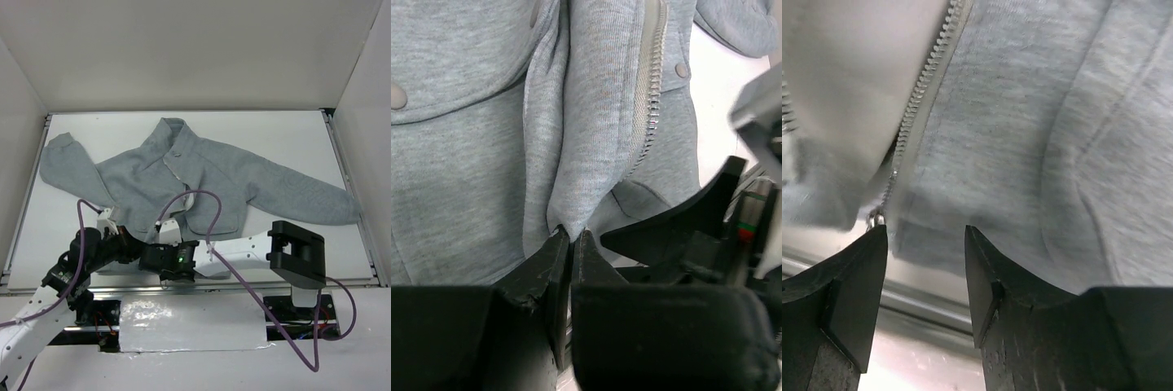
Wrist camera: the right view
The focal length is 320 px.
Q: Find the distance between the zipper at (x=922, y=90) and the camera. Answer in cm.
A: 12.9 cm
